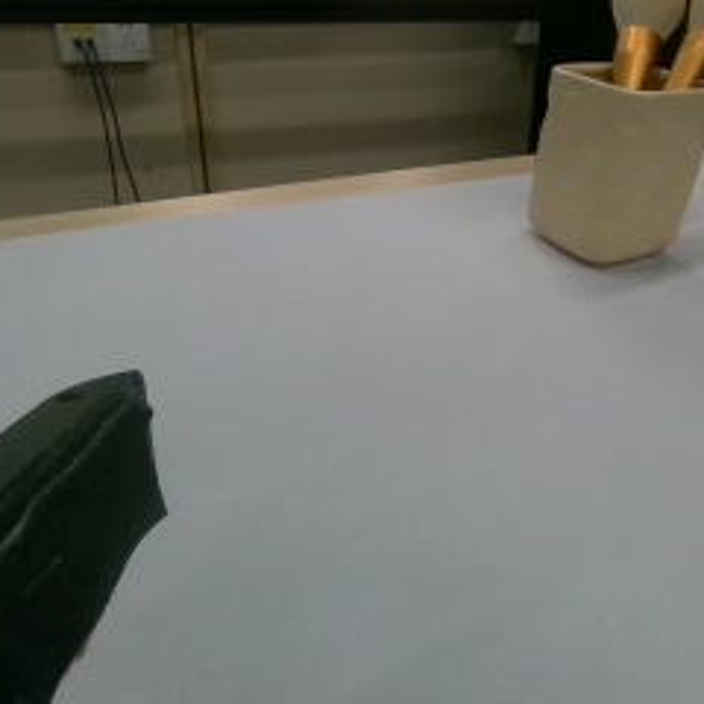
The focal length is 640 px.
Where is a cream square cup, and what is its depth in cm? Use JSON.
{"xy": [620, 145], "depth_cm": 36.2}
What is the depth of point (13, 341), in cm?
30.6
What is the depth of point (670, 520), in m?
0.234
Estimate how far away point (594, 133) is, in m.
0.371
